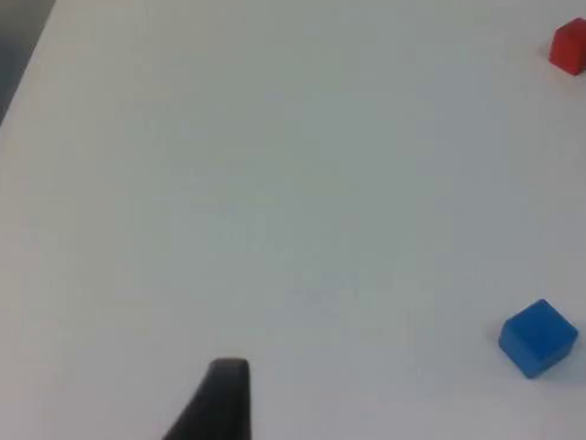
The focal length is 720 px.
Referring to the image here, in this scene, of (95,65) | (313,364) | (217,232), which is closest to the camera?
(313,364)

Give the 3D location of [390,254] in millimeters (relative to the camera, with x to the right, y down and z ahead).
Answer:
(65, 23, 486)

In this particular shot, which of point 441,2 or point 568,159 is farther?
point 441,2

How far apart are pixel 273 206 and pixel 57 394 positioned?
0.191 metres

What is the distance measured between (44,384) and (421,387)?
0.228 metres

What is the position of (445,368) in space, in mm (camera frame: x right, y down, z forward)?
(90, 88, 432)

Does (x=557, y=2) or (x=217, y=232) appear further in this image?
(x=557, y=2)

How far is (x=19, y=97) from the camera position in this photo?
61.9cm

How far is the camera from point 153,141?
22.44 inches

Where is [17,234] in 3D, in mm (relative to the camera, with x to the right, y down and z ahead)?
(-200, 11, 519)

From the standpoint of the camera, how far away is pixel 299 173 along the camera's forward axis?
0.537 m

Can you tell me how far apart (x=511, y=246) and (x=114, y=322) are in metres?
0.264

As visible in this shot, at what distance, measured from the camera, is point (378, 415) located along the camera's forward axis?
41.7 centimetres

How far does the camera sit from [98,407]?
43.1cm

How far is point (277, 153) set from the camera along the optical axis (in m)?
0.552

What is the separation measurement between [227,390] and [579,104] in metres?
0.523

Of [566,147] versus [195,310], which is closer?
[195,310]

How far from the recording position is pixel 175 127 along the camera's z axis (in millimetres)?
578

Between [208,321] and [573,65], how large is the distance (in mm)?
348

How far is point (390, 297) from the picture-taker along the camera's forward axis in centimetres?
46.5

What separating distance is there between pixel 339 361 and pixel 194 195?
0.562 feet

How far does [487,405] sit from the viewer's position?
1.369 ft

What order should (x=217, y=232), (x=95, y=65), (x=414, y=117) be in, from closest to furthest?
(x=217, y=232) < (x=414, y=117) < (x=95, y=65)
